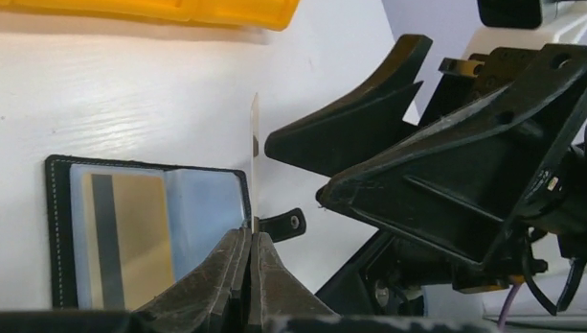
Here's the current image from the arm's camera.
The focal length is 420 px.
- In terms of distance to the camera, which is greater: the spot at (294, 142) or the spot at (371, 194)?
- I think the spot at (294, 142).
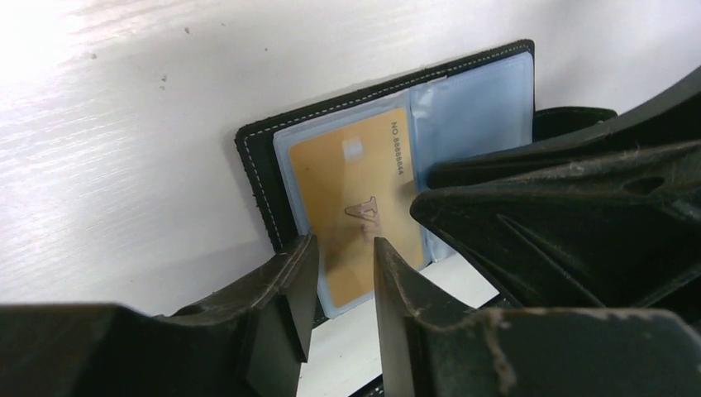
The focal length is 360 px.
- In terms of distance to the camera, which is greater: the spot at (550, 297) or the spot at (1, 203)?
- I think the spot at (550, 297).
